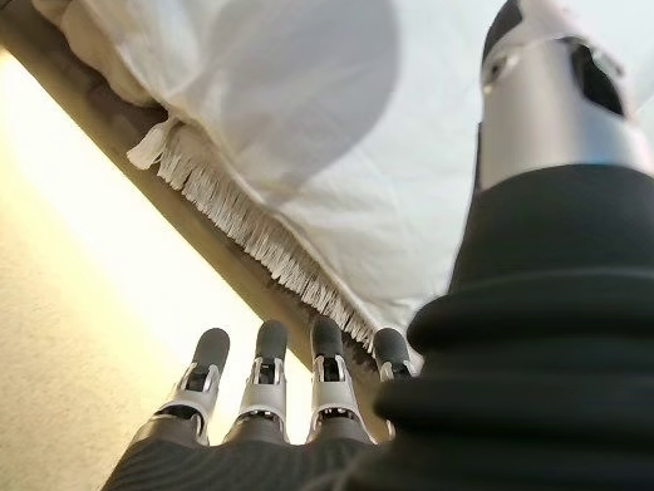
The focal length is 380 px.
How much distance separates the camera from the surface at [92, 371]? Answer in millimeters.

Roughly 378mm

Which is the far one, the surface at [1, 453] or the surface at [87, 163]?

The surface at [87, 163]

Determine whether the surface at [5, 484] or the surface at [97, 379] is closer to the camera.

The surface at [5, 484]

What depth would a depth sensor at the camera report for the surface at [182, 151]? Answer in millimeters.

Roughly 326mm

how far away is the surface at [101, 457] from the camera in this shot
Answer in millimeters.

Roughly 342mm

Measure the surface at [5, 484] to the surface at [101, 457], straight line. Answer in millimeters.

Roughly 75mm

